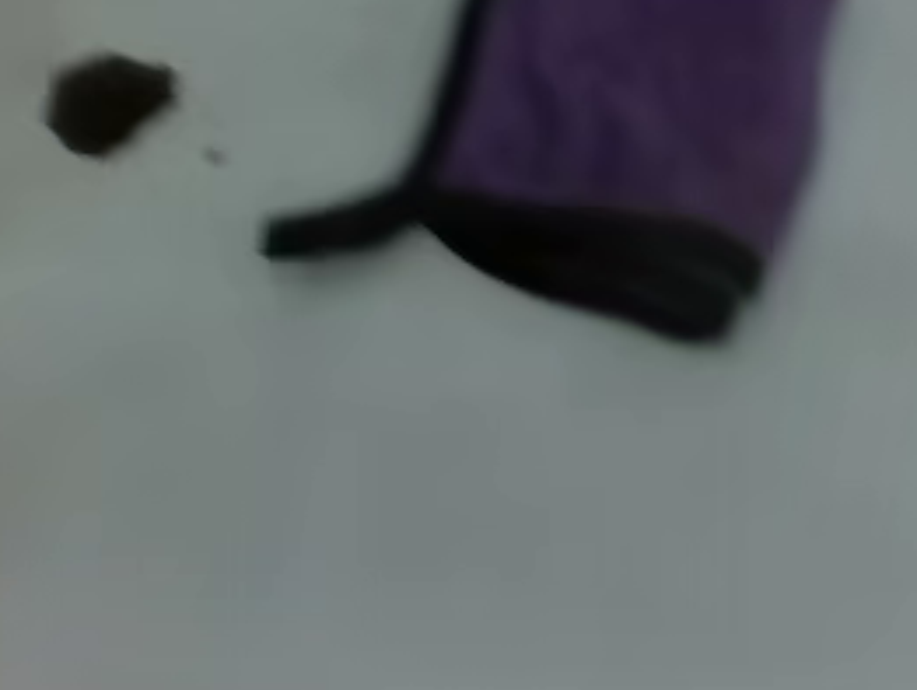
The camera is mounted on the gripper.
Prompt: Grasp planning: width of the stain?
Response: 36 mm.

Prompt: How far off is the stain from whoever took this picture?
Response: 622 mm.

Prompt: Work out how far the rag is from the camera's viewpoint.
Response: 586 mm.

